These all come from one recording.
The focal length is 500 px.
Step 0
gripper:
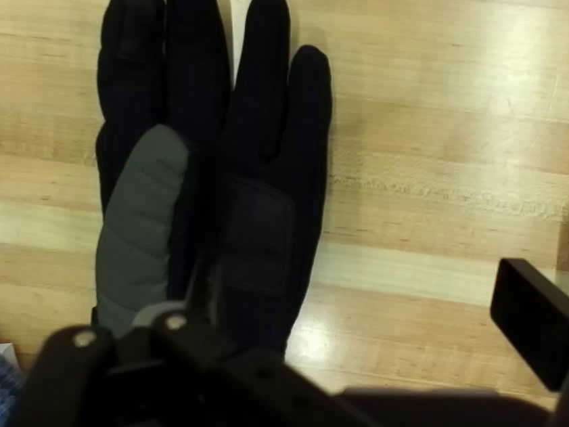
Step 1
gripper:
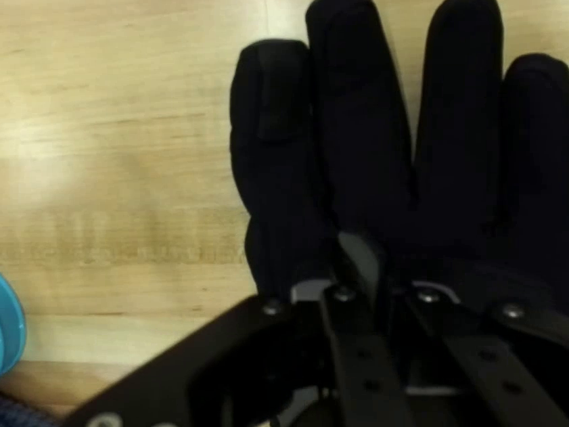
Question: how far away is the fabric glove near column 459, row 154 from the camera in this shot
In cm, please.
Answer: about 16.4 cm

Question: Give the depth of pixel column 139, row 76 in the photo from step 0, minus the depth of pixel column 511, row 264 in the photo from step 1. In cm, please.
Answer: 7.2 cm

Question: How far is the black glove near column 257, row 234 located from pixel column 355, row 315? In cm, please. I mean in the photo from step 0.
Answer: about 8.9 cm

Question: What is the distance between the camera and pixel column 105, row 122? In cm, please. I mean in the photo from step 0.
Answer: about 25.1 cm

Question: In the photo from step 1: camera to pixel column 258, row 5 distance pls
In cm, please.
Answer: about 19.2 cm

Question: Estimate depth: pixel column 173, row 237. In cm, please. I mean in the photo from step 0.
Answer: about 23.0 cm

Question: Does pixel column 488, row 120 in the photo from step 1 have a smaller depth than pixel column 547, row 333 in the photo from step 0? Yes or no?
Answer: no

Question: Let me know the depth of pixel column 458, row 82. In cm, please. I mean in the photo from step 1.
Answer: about 16.0 cm

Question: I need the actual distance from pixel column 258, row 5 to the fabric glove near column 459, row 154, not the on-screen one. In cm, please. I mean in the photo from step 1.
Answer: about 9.5 cm

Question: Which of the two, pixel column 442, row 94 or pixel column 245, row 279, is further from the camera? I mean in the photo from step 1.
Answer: pixel column 245, row 279

